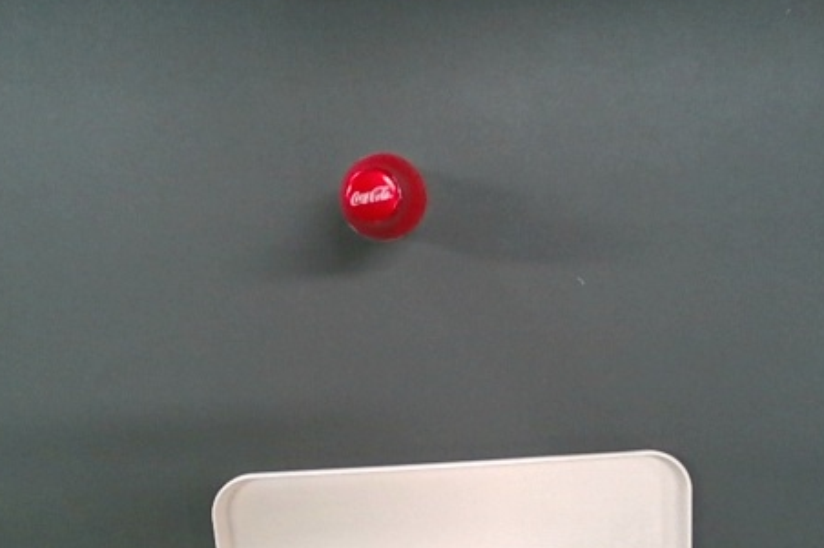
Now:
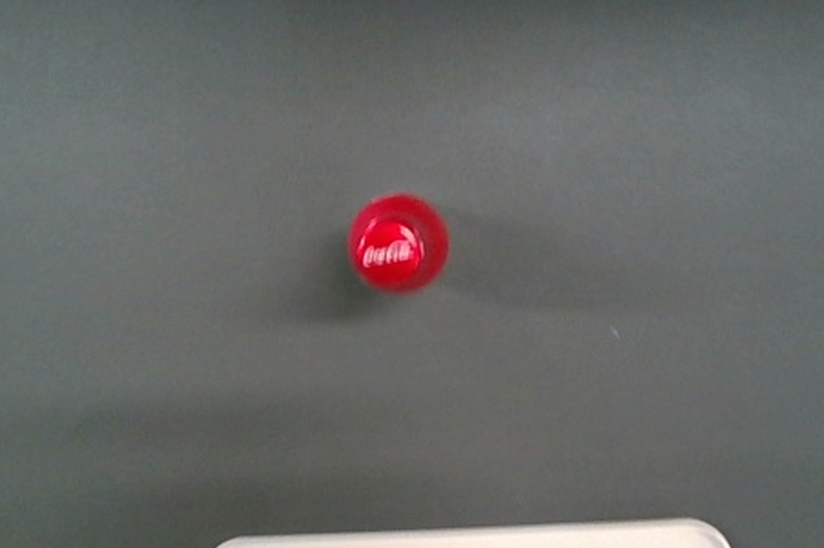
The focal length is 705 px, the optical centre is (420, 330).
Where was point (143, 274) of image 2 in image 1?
[158, 235]
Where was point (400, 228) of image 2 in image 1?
[381, 176]
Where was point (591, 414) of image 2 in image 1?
[561, 355]
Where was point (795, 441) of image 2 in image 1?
[745, 378]
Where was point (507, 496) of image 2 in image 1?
[487, 431]
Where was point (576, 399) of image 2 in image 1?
[548, 342]
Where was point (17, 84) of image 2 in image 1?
[44, 67]
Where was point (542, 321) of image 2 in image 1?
[515, 272]
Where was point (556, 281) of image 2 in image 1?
[528, 236]
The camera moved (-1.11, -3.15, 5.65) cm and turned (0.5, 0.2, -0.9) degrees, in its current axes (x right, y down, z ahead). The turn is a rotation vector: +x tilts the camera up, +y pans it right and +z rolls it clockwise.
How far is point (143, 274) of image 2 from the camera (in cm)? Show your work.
In image 1: (158, 235)
Lens distortion: small
With the camera's turn undone = (158, 235) rotated by (-0.5, -0.2, 0.9) degrees = (157, 237)
Shift in y = 237 − 274 = -37 px
Pixels from centre = 237 − 330 = -93 px
Depth = (focal length × move down − pixels from centre × move ahead) ÷ shift = (705 × (-3.15) − (-93) × 5.65) ÷ (-37) = (-2220.75 − (-525.45)) ÷ (-37) = -1695.3 ÷ (-37) = 45.8 cm
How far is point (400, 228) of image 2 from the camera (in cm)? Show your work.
In image 1: (381, 176)
Lens distortion: small
With the camera's turn undone = (381, 176) rotated by (-0.5, -0.2, 0.9) degrees = (381, 182)
Shift in y = 182 − 228 = -46 px
Pixels from centre = 182 − 330 = -148 px
Depth = (focal length × move down − pixels from centre × move ahead) ÷ shift = (705 × (-3.15) − (-148) × 5.65) ÷ (-46) = (-2220.75 − (-836.2)) ÷ (-46) = -1384.55 ÷ (-46) = 30.1 cm
